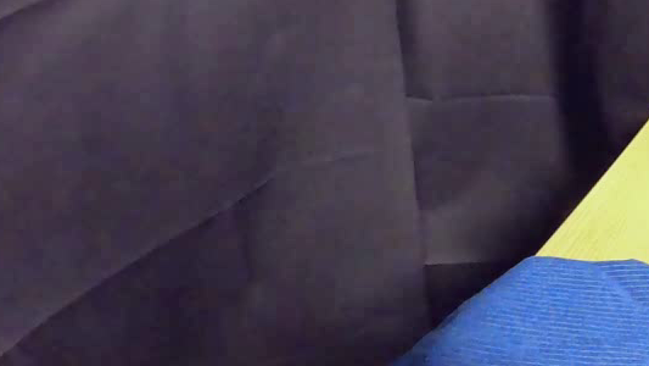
Could you estimate how far point [473, 77] is from the camera?
A) 55.7 cm
B) 92.6 cm
Answer: A)
What's the depth to point [180, 110]?
A) 16.3 cm
B) 42.2 cm
C) 10.2 cm
D) 26.3 cm
Answer: B)
Judging from the image, how far is point [473, 77] from point [642, 23]?
A) 71.3 cm
B) 17.1 cm
C) 44.3 cm
D) 27.6 cm
Answer: D)
If you stretched a string from point [602, 333] straight to point [294, 170], how long would it be?
A) 71.5 cm
B) 27.1 cm
C) 44.0 cm
Answer: C)
